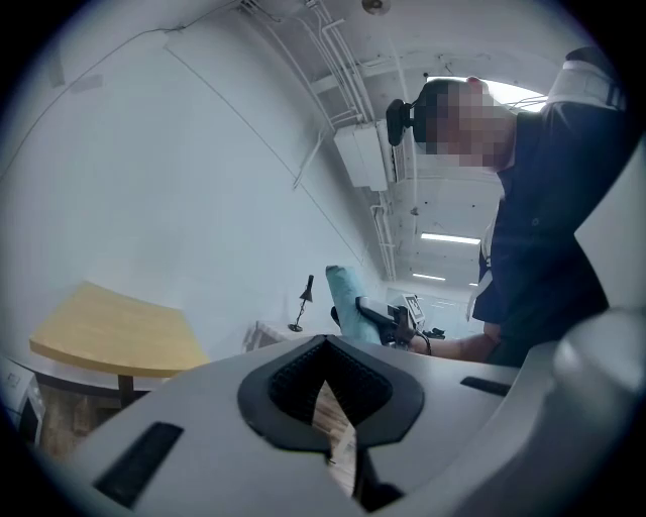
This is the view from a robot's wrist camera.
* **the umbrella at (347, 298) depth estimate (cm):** 25.8
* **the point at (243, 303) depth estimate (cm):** 114.1
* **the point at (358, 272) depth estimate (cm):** 331.4
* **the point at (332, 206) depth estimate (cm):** 212.8
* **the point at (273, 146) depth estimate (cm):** 116.7
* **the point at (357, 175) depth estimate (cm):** 198.0
